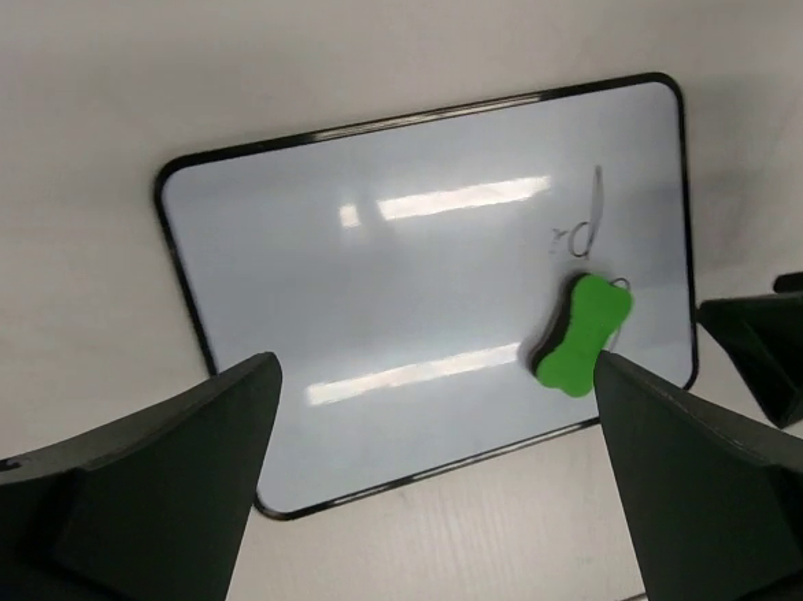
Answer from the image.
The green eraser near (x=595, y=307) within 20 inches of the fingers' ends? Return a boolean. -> true
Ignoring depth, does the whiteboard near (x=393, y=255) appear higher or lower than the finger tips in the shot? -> higher
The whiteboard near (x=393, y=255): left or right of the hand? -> left
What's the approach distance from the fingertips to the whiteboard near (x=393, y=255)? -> 4.9 inches
